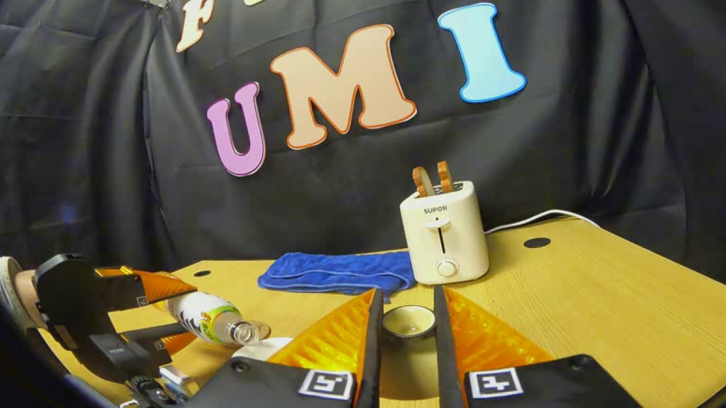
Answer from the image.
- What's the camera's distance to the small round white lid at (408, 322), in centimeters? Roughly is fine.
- ~13 centimeters
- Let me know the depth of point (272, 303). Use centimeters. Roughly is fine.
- ~54 centimeters
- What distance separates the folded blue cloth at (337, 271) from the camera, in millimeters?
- ~570 millimeters
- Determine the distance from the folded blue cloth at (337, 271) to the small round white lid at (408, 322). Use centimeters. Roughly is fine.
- ~45 centimeters
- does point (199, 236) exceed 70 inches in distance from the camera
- no
